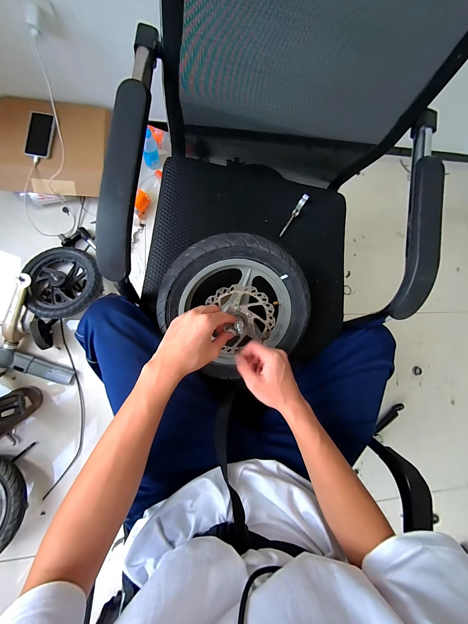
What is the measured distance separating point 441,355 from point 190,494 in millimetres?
1288

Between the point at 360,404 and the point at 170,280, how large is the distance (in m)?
0.45

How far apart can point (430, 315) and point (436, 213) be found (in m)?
0.96

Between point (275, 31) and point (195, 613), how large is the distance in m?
0.74

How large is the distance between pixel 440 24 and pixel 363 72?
9.9 centimetres

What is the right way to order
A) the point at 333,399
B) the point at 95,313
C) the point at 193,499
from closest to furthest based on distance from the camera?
the point at 193,499 → the point at 95,313 → the point at 333,399

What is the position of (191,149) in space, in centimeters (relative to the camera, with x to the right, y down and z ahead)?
(-18.0, -68.5, 98.7)

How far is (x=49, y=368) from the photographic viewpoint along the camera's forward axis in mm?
845

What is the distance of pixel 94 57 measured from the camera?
109.3cm

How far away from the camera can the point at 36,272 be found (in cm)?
83.2

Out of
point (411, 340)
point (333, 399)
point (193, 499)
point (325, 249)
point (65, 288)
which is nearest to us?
point (193, 499)

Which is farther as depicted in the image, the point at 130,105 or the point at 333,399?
the point at 333,399

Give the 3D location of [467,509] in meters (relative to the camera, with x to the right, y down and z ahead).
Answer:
(1.028, 0.867, 1.124)

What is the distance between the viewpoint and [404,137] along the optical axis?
1.509ft

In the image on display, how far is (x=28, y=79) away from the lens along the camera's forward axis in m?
0.97

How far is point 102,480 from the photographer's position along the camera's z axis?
0.27m

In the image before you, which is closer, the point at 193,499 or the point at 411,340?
the point at 193,499

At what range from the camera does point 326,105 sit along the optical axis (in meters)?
0.45

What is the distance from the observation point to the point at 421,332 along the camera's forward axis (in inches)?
44.95

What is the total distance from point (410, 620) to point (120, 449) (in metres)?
0.31

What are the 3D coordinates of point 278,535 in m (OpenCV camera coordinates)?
(0.062, 0.312, 0.352)

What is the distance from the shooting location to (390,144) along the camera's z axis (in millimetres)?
484

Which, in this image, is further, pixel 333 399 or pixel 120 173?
pixel 333 399
